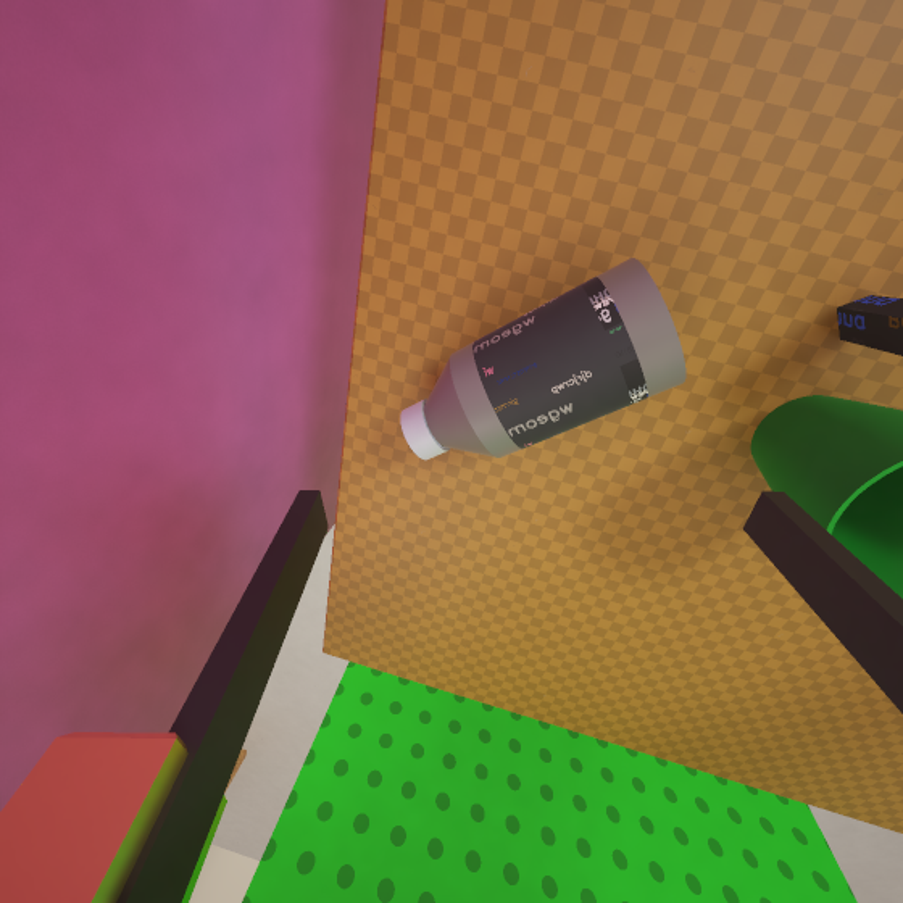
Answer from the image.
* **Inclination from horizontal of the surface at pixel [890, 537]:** 82 deg
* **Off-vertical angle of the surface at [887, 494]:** 9 deg
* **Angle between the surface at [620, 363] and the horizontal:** 3 deg
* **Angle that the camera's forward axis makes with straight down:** 28 deg
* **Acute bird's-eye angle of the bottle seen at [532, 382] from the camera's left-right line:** 29 deg
